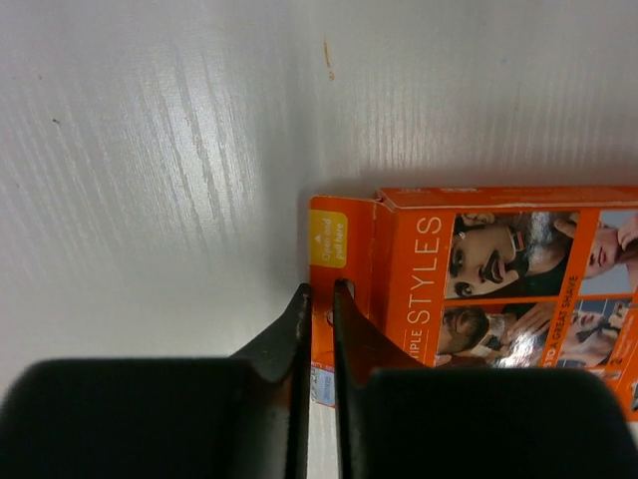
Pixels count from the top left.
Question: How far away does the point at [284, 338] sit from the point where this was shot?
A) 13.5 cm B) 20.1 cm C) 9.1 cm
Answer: C

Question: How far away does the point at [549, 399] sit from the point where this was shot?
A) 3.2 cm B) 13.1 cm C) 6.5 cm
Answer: A

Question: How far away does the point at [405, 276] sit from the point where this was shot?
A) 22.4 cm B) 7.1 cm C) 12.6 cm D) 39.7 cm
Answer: C

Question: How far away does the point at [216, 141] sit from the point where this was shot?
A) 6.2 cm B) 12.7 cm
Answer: B

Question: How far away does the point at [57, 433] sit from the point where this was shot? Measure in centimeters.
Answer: 3.0 cm.

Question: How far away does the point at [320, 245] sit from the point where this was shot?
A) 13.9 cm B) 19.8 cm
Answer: A

